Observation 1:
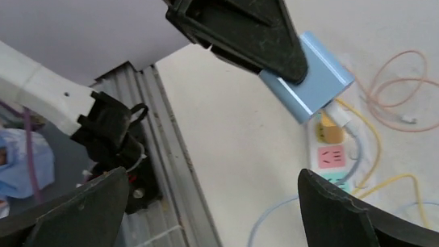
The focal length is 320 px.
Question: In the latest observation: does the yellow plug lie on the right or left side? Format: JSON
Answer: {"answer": "right"}

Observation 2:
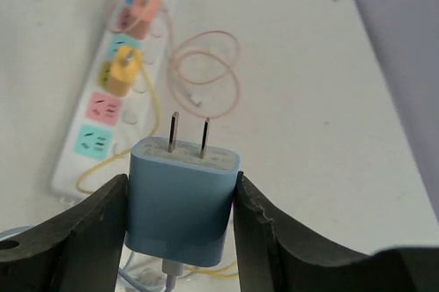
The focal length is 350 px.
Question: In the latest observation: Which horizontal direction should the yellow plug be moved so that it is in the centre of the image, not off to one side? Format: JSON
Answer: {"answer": "right"}

